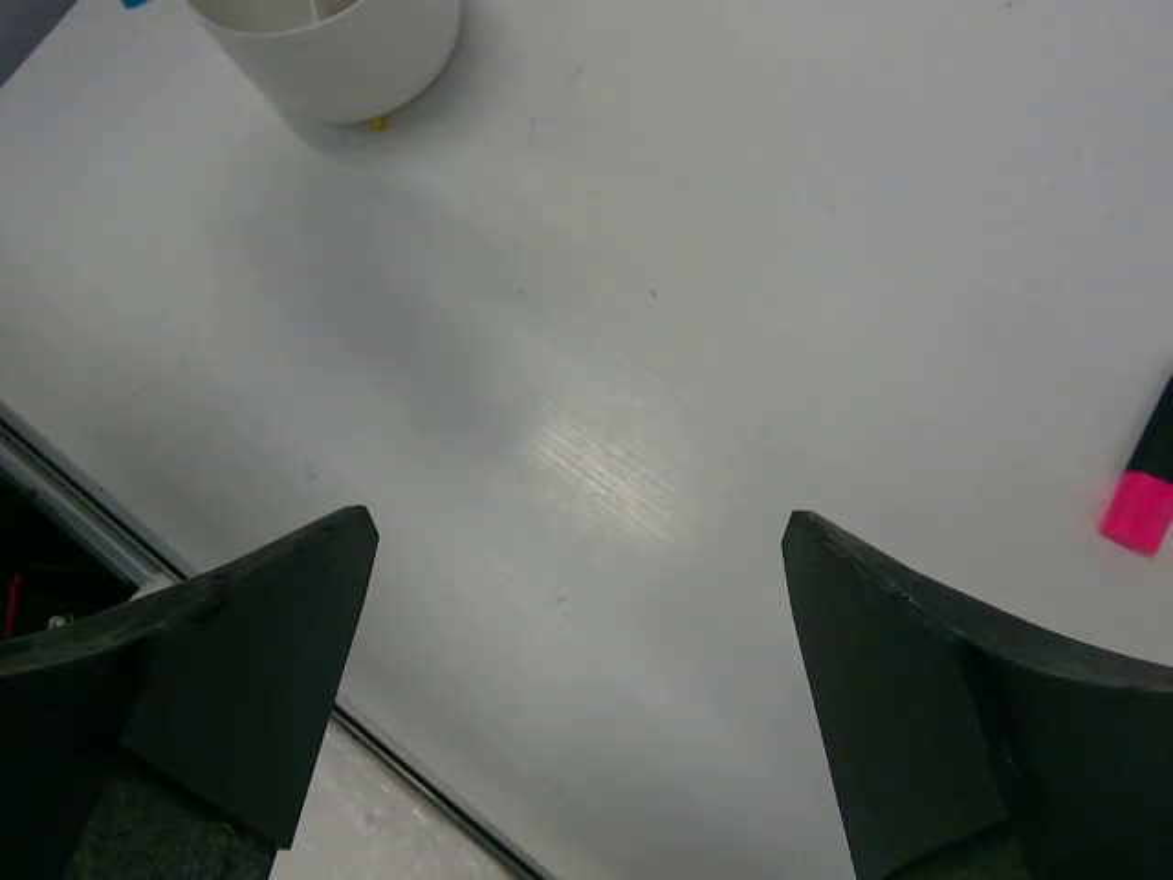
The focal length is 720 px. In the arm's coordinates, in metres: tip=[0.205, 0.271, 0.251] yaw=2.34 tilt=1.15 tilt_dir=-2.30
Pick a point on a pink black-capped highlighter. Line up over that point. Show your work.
Pink black-capped highlighter: pixel (1139, 517)
Going straight down, the gripper lands at: (665, 592)
Error right in the picture: about 0.226 m
Error up in the picture: about 0.033 m
Picture right, in the arm's axes = (cos(yaw), sin(yaw)) = (cos(2.34), sin(2.34)) = (-0.696, 0.718)
Picture up, in the arm's axes = (-sin(yaw), cos(yaw)) = (-0.718, -0.696)
Move = error right * picture right + error up * picture up = 0.226 * (-0.696, 0.718) + 0.033 * (-0.718, -0.696) = (-0.181, 0.139) m
Target = tip + move = (0.205, 0.271) + (-0.181, 0.139) = (0.024, 0.410) m
Distance to move = sqrt((-0.181)^2 + 0.139^2) = 0.228 m
Lined up before moving (within 0.02 m)? 0.228 >= 0.02, so no
